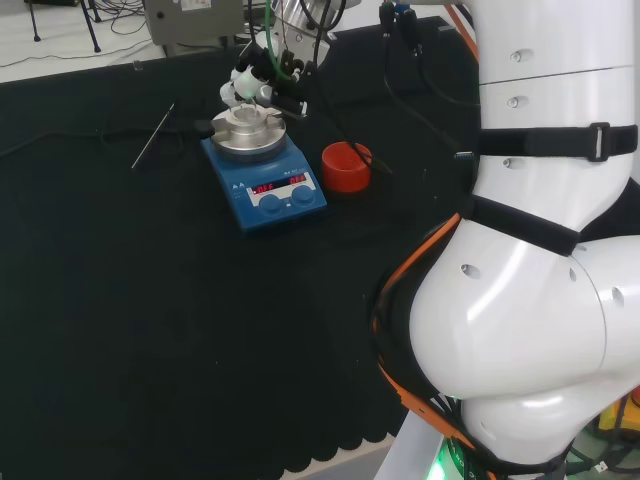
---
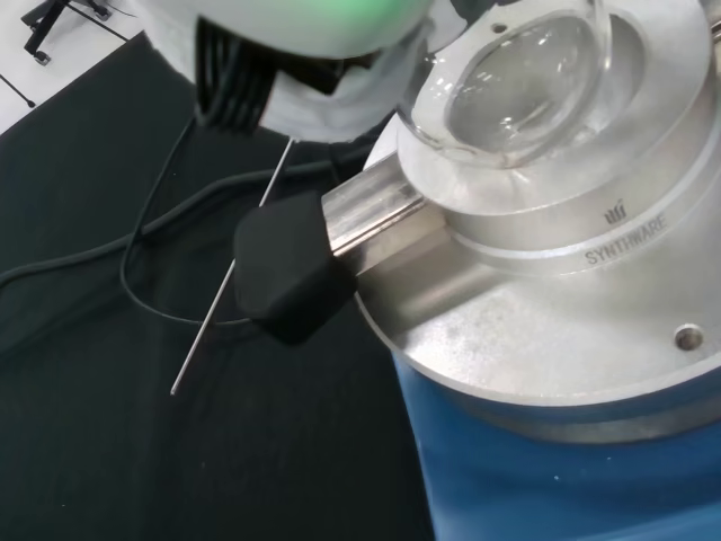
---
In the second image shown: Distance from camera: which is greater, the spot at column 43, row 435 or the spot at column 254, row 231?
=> spot at column 43, row 435
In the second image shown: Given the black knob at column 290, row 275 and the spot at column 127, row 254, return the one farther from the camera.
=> spot at column 127, row 254
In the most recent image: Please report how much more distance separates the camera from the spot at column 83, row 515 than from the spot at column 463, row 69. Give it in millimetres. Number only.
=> 151
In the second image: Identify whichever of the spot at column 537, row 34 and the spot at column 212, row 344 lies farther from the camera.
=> spot at column 212, row 344
